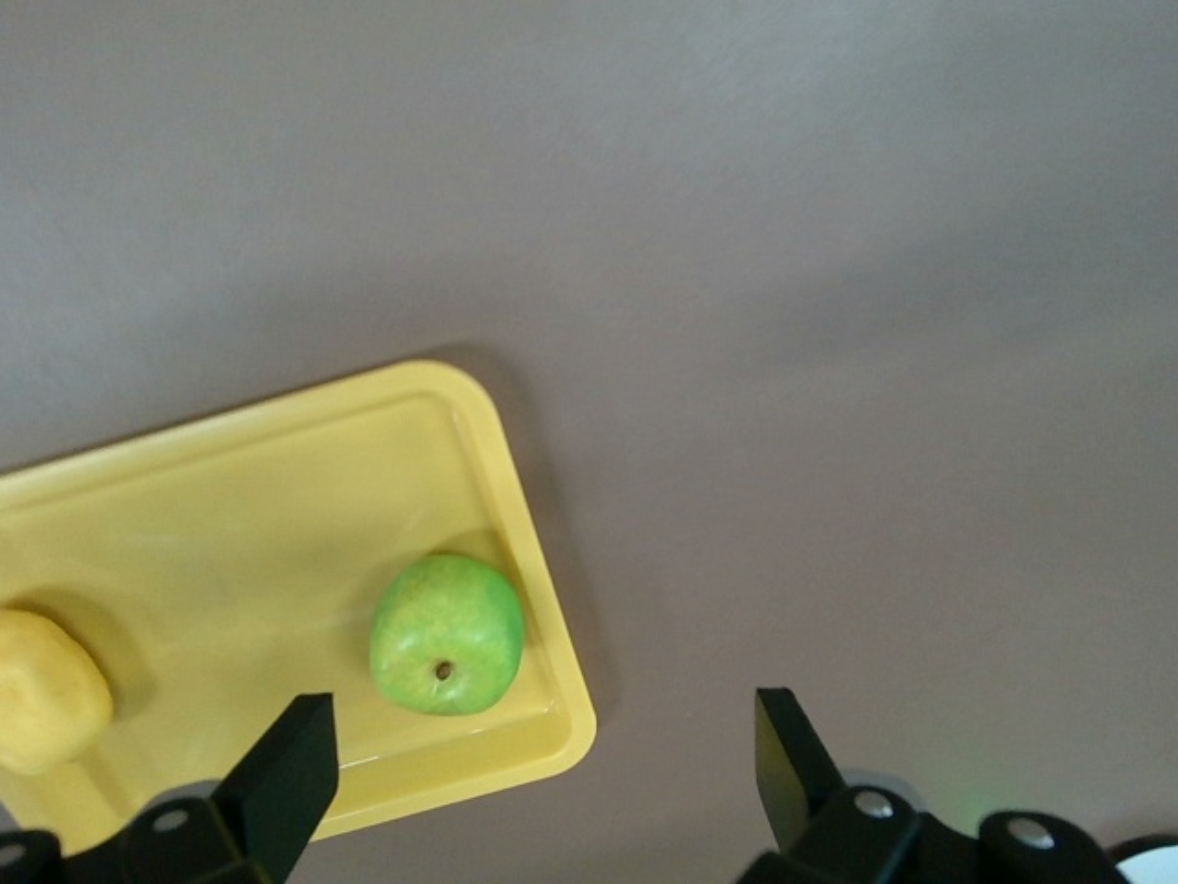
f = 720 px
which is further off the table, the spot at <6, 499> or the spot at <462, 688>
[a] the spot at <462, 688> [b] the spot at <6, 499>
[a] the spot at <462, 688>

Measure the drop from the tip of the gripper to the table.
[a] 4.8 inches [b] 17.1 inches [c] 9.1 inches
[c] 9.1 inches

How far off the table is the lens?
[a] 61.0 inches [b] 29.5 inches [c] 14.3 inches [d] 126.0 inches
[c] 14.3 inches

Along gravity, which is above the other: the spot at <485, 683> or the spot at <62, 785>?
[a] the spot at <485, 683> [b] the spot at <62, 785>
[a] the spot at <485, 683>

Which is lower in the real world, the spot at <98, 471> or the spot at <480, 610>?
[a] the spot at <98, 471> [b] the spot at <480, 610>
[a] the spot at <98, 471>

